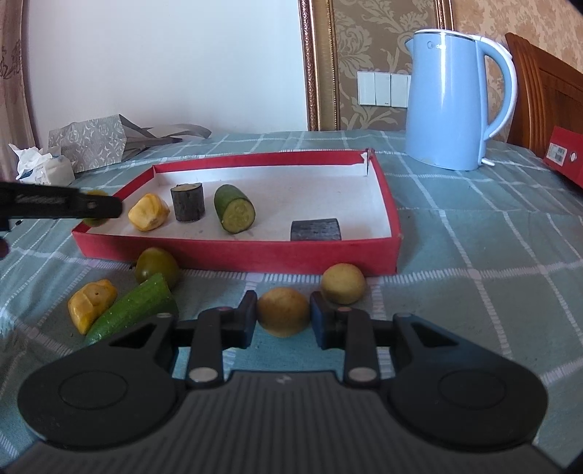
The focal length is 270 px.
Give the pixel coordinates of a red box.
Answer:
(563, 157)

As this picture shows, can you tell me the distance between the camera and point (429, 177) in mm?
350

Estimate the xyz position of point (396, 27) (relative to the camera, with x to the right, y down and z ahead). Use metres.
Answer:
(0.295, -0.524, 0.508)

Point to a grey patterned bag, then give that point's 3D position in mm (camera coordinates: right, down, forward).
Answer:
(91, 140), at (-480, -225, 531)

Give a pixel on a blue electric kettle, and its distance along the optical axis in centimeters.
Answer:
(452, 102), 33.6 centimeters

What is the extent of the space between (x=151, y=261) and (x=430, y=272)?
217mm

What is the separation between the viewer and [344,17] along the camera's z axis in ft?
1.70

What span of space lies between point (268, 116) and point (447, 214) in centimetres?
64.7

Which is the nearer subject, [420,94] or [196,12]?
[420,94]

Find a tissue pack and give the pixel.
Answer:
(43, 168)

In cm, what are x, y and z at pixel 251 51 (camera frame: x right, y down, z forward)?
(-9.1, -52.4, 66.9)

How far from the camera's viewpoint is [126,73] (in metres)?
0.72

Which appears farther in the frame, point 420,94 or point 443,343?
point 420,94

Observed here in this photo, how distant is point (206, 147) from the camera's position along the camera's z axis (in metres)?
0.57

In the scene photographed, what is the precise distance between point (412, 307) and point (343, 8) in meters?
0.70

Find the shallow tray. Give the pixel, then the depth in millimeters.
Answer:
(233, 252), 198 millimeters

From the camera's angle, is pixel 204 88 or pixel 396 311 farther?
pixel 204 88

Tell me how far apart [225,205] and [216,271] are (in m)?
0.07

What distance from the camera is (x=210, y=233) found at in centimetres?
26.4

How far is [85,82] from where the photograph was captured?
733 millimetres

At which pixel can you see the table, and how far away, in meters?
[473,255], 0.201 meters

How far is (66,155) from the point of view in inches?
20.70

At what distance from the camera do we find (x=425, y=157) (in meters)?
0.40
